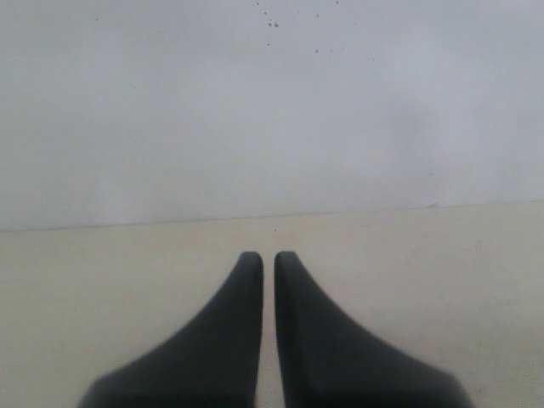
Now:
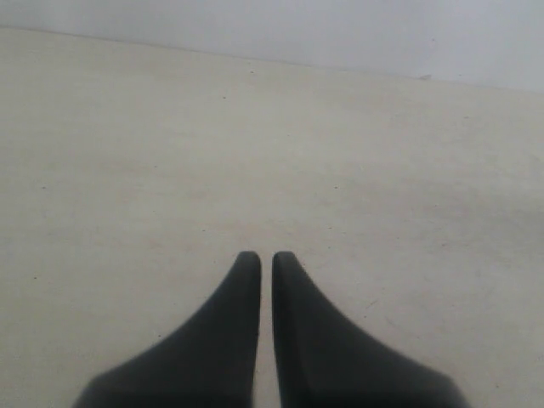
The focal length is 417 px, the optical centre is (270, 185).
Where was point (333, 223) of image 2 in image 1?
hidden
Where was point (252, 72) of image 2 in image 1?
[272, 230]
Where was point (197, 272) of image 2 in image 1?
out of view
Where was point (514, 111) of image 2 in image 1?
[521, 229]
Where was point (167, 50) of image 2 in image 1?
[198, 223]
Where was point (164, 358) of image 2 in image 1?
on the gripper
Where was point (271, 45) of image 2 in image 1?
[286, 204]
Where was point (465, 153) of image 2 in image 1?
[480, 283]
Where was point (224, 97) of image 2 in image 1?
hidden
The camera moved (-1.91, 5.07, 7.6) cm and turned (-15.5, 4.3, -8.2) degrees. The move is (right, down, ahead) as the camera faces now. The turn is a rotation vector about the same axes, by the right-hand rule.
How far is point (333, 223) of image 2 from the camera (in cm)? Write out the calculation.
Match in image 1: hidden, so can't triangulate
Depth ≈ 40.0 cm
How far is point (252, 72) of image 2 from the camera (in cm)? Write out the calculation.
Match in image 1: (272, 230)
Lens distortion: small
With the camera's turn undone = (272, 230) rotated by (15.5, -4.3, 8.2) degrees = (242, 114)
Parallax in y = 114 − 72 = 42 px
Pixels from centre = 114 − 185 = -71 px
Depth = (focal length × move down − pixels from centre × move ahead) ÷ parallax = (417 × 5.07 − (-71) × 7.6) ÷ 42 = (2114.19 − (-539.6)) ÷ 42 = 2653.79 ÷ 42 = 63.2 cm
